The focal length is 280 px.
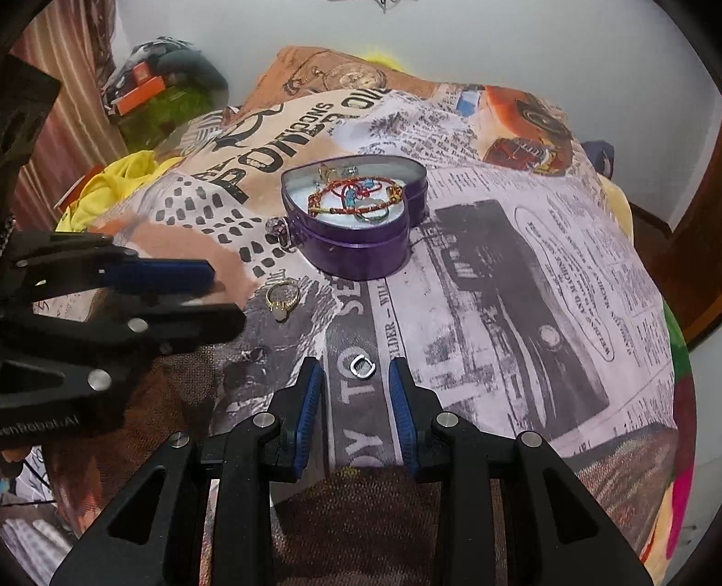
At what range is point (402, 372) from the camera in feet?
0.343

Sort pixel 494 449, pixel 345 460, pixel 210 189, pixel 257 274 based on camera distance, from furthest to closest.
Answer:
pixel 210 189 > pixel 257 274 > pixel 345 460 > pixel 494 449

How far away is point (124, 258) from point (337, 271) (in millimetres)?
114

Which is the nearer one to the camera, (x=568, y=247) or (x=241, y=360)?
(x=241, y=360)

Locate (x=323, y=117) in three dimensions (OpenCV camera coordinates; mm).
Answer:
(-43, -210, 288)

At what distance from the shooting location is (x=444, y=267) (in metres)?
0.157

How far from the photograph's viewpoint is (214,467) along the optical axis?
0.191ft

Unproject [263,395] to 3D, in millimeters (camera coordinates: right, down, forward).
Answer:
(-43, 46, 114)

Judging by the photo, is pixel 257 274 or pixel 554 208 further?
pixel 554 208

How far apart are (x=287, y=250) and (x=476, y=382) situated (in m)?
0.136

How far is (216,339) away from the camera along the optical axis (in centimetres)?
10.3

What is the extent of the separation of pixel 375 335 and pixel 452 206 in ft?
0.405

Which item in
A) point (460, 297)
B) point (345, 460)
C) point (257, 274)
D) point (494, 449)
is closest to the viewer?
point (494, 449)

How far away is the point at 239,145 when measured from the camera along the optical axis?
25.2 cm

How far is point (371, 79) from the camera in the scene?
1.516 feet

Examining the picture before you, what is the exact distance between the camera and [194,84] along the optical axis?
1075 millimetres

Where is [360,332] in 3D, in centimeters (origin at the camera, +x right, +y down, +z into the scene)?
(0.0, 1.9, 13.4)

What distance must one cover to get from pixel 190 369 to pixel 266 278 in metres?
0.070

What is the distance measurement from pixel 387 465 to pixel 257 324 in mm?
94

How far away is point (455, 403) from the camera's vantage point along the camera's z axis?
4.26 inches

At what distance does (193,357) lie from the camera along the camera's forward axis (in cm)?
11.9

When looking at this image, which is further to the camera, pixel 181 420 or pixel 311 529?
pixel 181 420

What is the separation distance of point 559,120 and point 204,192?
710mm
